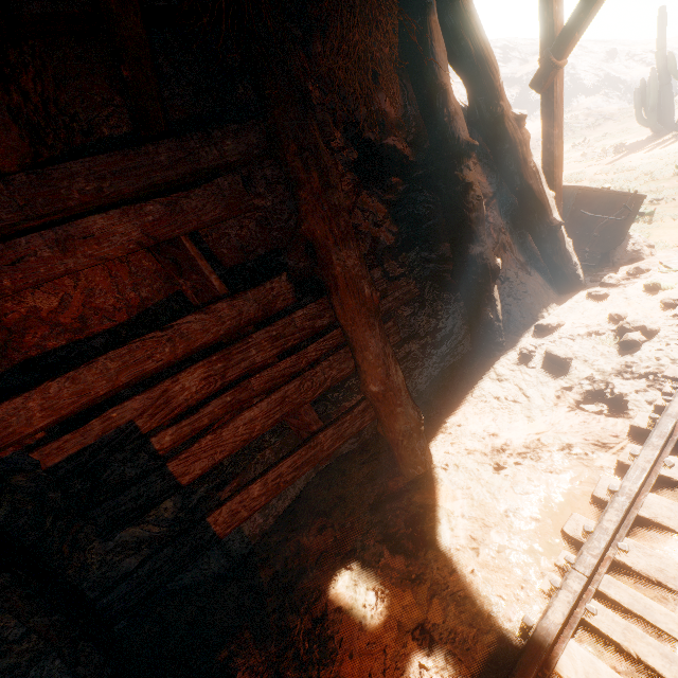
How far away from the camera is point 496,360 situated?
4.23 meters

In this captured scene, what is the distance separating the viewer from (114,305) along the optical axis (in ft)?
7.38

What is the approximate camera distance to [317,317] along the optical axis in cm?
271

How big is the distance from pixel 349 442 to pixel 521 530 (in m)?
1.95

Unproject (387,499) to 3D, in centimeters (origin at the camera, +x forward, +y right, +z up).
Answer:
(314, 45, -149)

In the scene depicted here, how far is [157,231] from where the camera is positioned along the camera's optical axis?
2.04m

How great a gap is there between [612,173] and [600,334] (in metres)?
13.1

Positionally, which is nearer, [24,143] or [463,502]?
[24,143]

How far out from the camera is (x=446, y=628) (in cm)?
209

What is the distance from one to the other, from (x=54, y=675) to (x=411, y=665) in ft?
9.13

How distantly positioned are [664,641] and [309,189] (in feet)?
10.6

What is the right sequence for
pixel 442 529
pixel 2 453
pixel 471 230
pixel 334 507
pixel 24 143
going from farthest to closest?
pixel 471 230 > pixel 334 507 > pixel 442 529 > pixel 2 453 > pixel 24 143

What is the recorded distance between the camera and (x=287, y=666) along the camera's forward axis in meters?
2.30

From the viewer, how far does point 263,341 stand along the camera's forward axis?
2492 mm

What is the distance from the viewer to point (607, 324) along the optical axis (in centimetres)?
414

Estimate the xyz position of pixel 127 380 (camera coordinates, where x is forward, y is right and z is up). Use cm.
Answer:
(204, -127, -25)

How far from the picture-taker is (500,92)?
3611mm

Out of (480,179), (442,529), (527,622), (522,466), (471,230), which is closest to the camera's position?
(527,622)

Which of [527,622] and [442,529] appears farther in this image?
[442,529]

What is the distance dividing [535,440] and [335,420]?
1881mm

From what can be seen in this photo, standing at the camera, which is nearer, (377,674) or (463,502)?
(377,674)

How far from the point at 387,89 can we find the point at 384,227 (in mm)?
1519

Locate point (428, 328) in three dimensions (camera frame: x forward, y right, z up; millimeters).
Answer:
(4141, 1093, 123)
